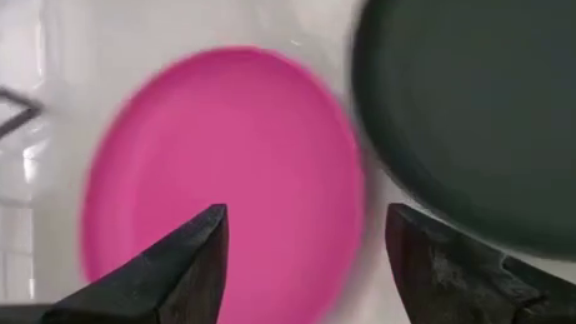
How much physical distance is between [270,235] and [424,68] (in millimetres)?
126

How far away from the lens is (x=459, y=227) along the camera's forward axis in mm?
180

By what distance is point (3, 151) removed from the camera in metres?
0.36

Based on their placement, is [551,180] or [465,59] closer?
[551,180]

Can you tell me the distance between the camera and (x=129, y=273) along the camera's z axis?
0.225 feet

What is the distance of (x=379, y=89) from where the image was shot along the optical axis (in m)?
0.22

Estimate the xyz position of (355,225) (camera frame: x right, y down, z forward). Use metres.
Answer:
(0.033, 0.032, 0.204)

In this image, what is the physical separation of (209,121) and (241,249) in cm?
8.9

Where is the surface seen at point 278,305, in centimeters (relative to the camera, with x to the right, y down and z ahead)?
(-0.6, 7.5, 21.1)

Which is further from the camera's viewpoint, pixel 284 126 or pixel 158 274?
pixel 284 126

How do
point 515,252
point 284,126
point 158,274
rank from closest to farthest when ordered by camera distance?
point 158,274 < point 515,252 < point 284,126

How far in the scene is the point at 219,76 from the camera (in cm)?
26.9

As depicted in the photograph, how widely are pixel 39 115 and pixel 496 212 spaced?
368 millimetres

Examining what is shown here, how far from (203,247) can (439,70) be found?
17.9 cm

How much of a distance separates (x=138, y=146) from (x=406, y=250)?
0.24 metres

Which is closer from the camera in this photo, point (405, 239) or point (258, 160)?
point (405, 239)

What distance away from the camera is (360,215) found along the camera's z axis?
204 mm

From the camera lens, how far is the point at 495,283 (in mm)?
64

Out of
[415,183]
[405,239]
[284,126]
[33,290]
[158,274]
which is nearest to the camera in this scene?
[158,274]

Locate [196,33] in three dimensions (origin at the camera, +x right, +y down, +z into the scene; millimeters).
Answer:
(-69, -97, 302)

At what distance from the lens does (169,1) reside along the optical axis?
32.2 cm

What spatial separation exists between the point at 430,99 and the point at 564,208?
7.9cm

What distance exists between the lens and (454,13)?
0.22 meters
